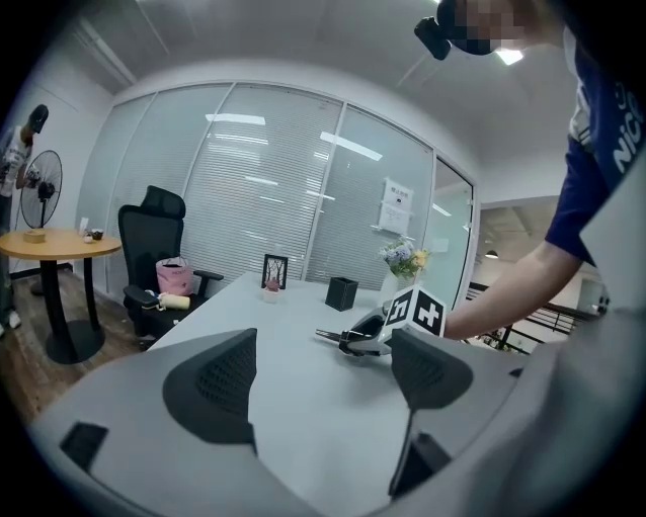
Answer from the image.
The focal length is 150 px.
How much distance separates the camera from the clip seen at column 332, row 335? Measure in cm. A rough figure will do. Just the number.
34
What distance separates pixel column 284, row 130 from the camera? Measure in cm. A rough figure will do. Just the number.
101
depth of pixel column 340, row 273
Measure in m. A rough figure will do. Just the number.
1.22
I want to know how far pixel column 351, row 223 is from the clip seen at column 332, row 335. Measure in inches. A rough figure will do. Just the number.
40
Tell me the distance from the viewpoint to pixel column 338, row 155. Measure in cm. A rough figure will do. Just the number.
112
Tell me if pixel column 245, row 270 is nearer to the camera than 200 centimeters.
yes
